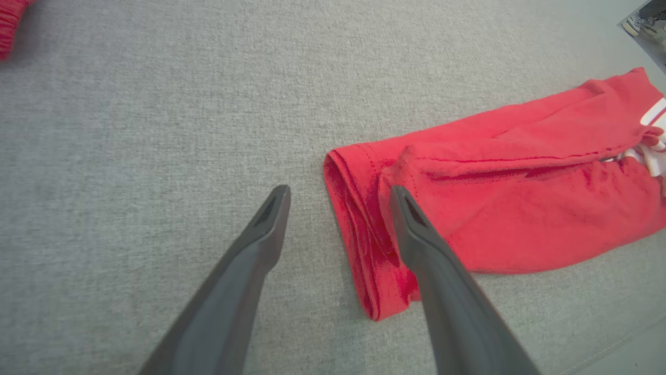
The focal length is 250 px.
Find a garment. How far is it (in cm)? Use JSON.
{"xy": [530, 206], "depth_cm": 16.2}
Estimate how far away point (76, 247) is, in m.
0.10
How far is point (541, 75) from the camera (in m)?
0.24
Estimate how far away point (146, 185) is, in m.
0.12
